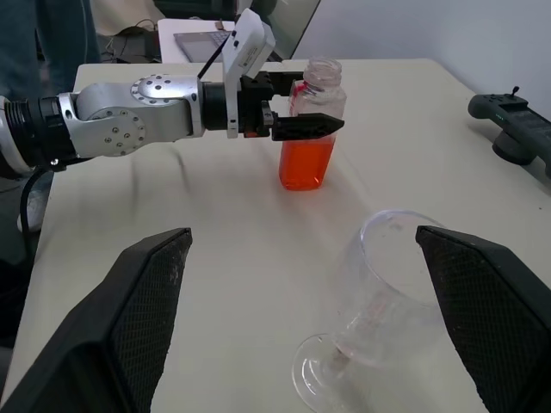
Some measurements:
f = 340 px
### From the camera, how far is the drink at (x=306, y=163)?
41.5 cm.

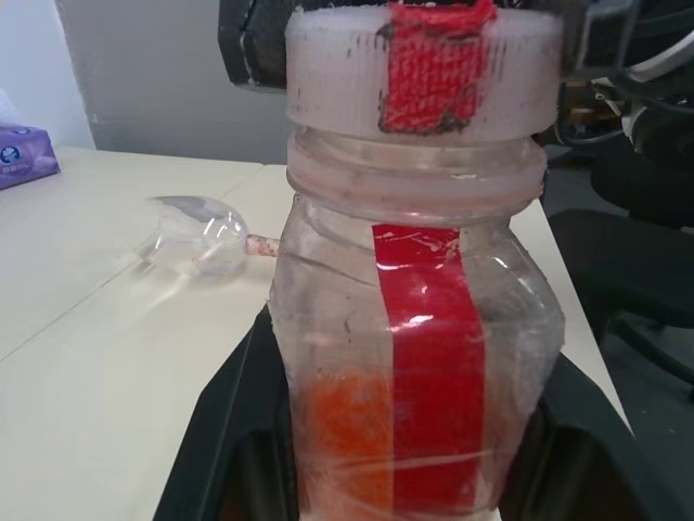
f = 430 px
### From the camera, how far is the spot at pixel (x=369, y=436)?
6.0 cm.

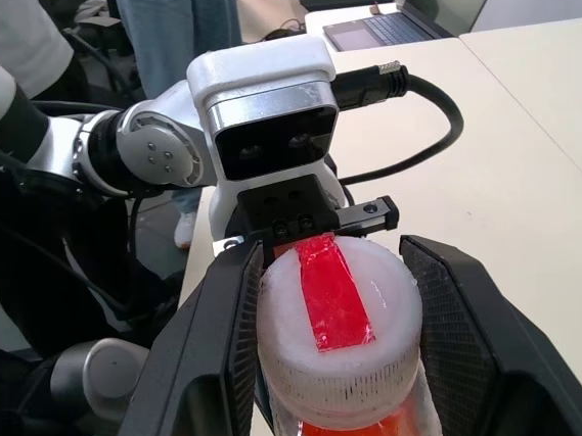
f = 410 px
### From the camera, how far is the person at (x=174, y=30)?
101.5 cm.

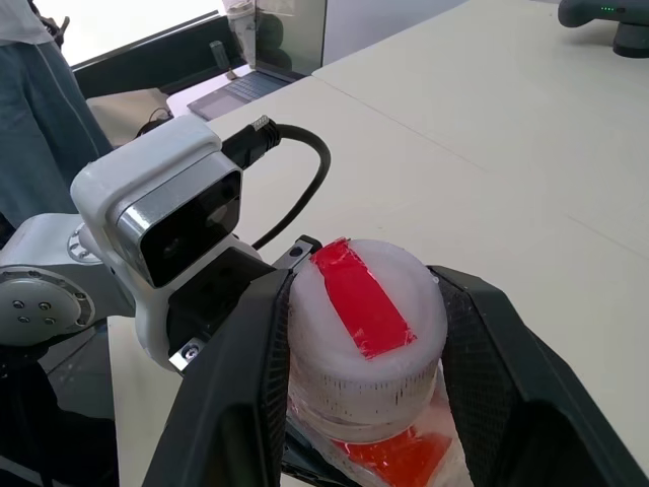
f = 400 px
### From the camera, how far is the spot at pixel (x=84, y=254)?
20.7 cm.

